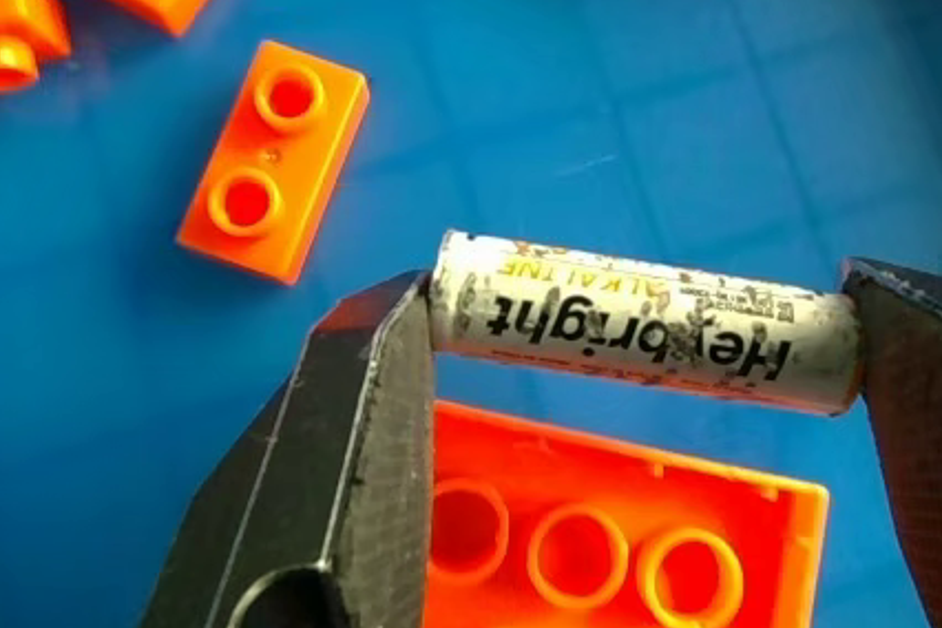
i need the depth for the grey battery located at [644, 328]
I'd estimate 10 centimeters.

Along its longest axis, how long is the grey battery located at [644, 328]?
That's around 5 centimeters.

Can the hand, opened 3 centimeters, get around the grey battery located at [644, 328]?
yes

